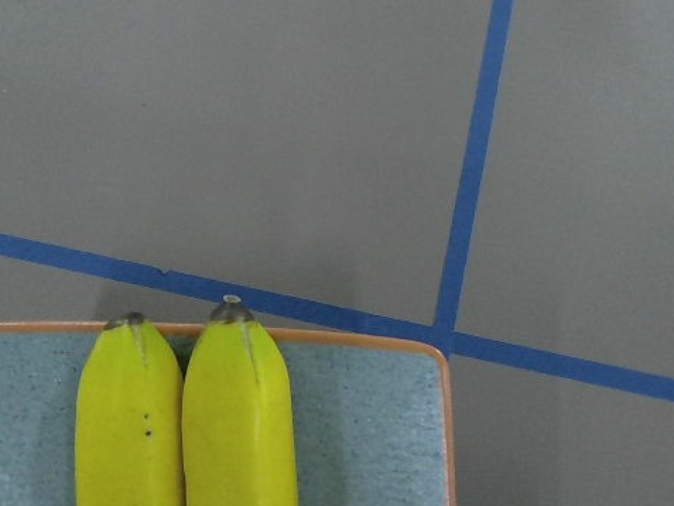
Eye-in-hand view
Point (x=565, y=482) sits 297 millimetres from the camera.
Between point (x=253, y=349) and point (x=240, y=249), the one that lies farther from the camera is point (x=240, y=249).
In terms of distance to the camera, between point (x=407, y=7) and point (x=54, y=501) the larger belongs to point (x=407, y=7).
Point (x=505, y=44) is at a depth of 328 millimetres.
